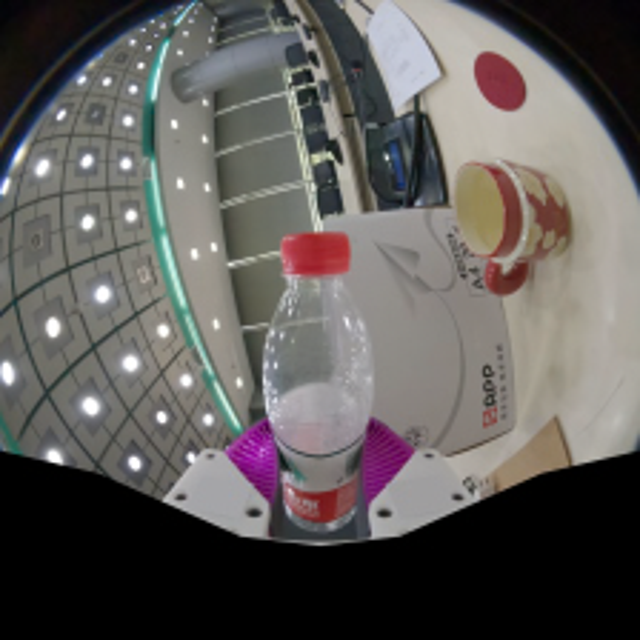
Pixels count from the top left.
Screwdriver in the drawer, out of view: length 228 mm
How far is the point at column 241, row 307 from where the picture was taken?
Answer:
Roughly 17.2 feet
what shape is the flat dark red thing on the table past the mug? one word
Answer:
Round
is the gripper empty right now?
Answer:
No, it's not empty
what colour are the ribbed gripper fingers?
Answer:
Purple / magenta
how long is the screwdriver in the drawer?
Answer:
The screwdriver is 228 mm long.
